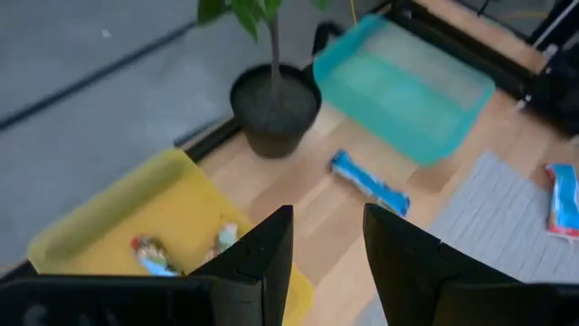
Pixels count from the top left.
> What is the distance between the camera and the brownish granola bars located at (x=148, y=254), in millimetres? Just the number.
363
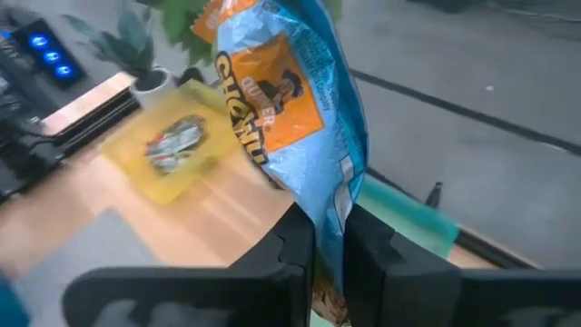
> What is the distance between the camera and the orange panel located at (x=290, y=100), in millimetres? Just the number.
89
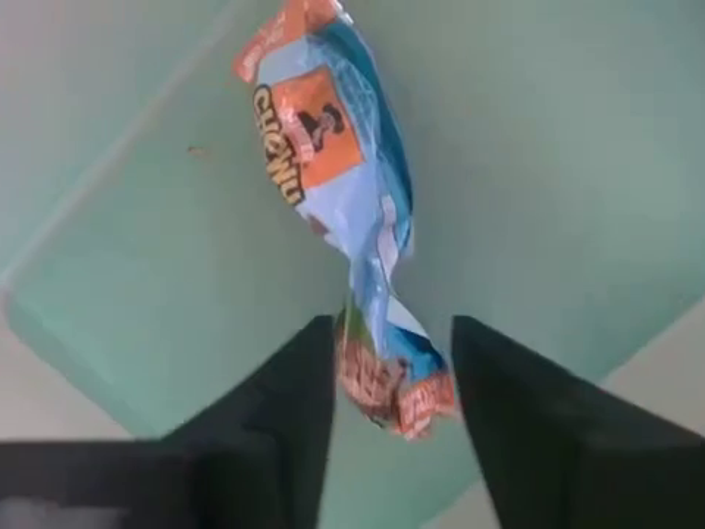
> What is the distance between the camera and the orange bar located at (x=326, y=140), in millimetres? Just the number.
113
